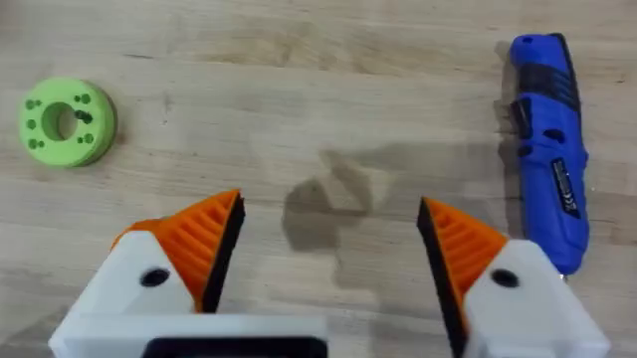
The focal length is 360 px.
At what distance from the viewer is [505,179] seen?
341 millimetres

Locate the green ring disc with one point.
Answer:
[66,119]

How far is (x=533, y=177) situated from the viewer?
30.7 centimetres

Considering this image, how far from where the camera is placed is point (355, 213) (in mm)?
351

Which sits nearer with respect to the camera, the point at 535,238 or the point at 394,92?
the point at 535,238

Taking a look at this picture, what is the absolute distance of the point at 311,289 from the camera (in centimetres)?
35.3

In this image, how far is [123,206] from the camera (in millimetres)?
367

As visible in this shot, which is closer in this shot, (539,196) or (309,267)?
(539,196)

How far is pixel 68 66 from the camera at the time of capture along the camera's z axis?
373mm

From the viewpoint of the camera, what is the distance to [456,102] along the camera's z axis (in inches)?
13.56

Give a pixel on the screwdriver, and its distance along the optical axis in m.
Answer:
[546,149], 0.302 m

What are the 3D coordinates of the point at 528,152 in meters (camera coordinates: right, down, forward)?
(0.175, -0.018, 0.309)

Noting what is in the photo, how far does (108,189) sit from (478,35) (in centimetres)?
39.2

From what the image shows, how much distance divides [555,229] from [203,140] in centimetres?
32.5

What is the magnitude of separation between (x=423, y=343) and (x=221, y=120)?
11.43 inches

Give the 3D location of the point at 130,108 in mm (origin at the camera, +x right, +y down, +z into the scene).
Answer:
(-193, -66, 368)

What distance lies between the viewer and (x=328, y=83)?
0.353 meters

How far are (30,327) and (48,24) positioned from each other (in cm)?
31.3

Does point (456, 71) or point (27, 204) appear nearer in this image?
point (456, 71)
